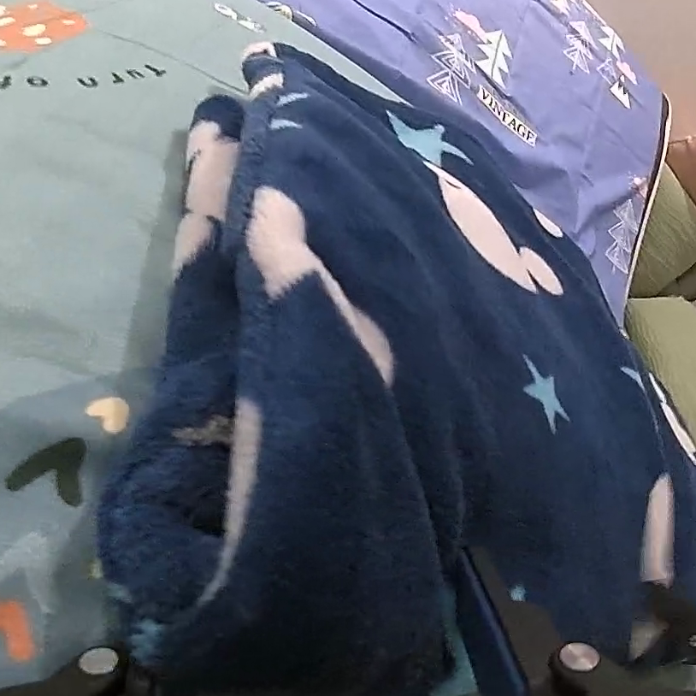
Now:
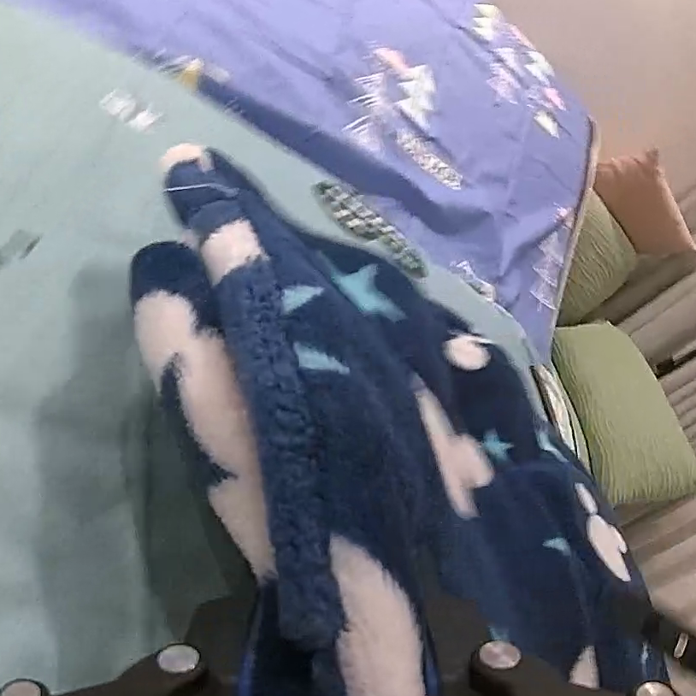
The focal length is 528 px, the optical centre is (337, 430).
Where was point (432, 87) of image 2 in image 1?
[508, 51]
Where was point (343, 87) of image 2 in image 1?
[424, 42]
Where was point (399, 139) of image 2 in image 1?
[478, 94]
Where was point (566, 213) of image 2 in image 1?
[640, 182]
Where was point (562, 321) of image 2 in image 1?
[636, 291]
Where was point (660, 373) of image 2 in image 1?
out of view
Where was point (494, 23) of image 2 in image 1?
out of view
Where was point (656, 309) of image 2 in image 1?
out of view
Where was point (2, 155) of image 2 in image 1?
[130, 22]
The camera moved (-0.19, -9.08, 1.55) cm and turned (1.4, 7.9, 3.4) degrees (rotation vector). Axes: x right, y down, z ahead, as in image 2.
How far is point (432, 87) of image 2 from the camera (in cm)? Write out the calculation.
Match in image 1: (508, 51)
Lens distortion: too large to triangulate
Depth by eye ≈ 84.9 cm
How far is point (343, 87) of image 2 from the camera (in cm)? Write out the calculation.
Match in image 1: (424, 42)
Lens distortion: too large to triangulate
Depth by eye ≈ 69.5 cm
